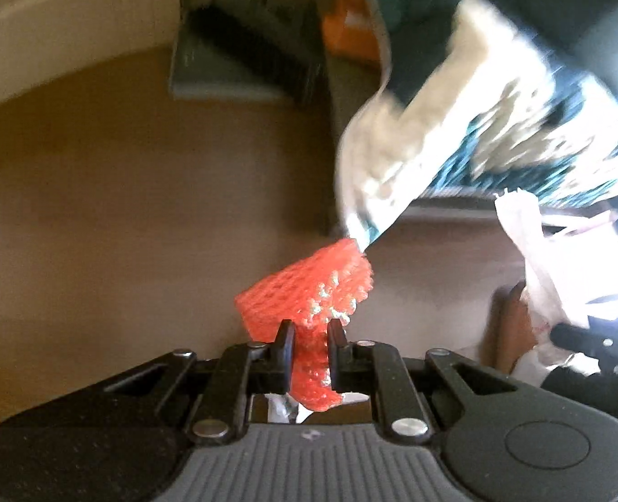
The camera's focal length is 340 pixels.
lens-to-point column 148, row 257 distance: 46 centimeters
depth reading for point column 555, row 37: 17 centimeters
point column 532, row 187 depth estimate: 30 centimeters
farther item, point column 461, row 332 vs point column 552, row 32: point column 461, row 332
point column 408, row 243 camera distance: 57 centimeters
